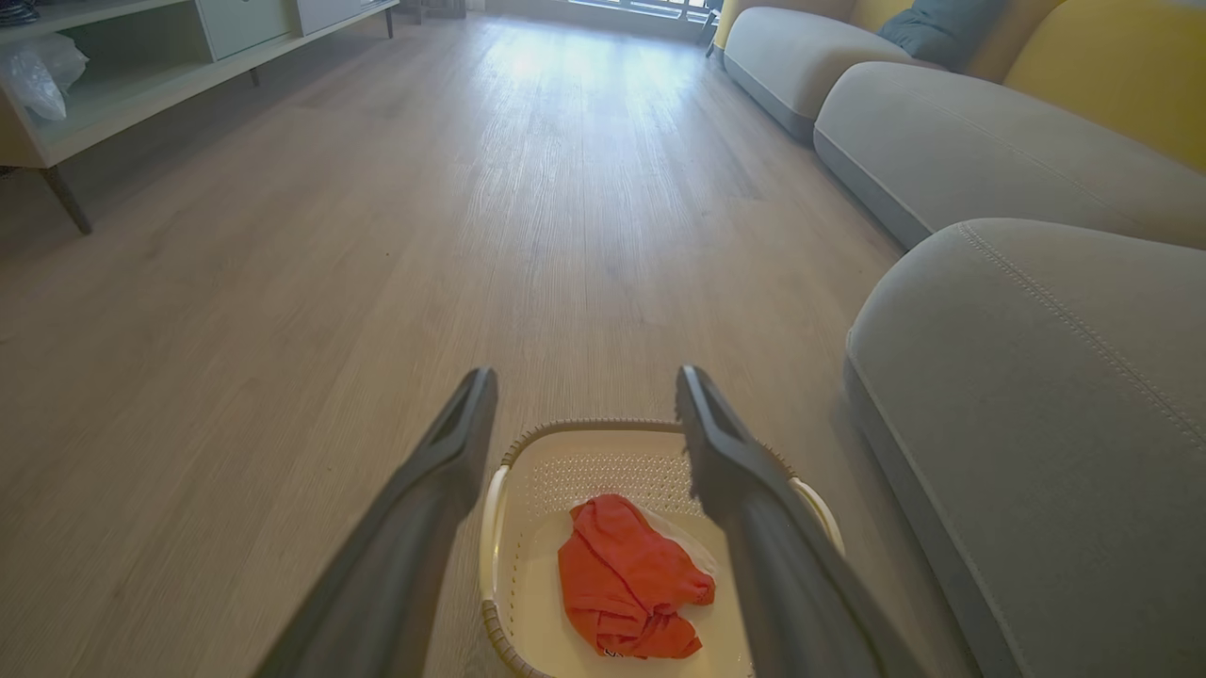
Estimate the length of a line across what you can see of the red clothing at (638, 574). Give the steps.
Actual size ≈ 13.2 cm
Edge pixels: (581, 634), (672, 540)
Size in the image = sqrt((672 - 581)^2 + (634 - 540)^2) = 131 px
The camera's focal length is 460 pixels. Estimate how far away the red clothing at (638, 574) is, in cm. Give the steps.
Depth = focal length * actual size / size in the image = 460 * 13.2 / 131 = 46.4 cm
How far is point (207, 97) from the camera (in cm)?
135.2
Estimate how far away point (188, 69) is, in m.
1.00
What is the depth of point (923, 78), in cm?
124.4
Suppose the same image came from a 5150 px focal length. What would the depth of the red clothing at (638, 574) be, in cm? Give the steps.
Depth = focal length * actual size / size in the image = 5150 * 13.2 / 131 = 518.9 cm
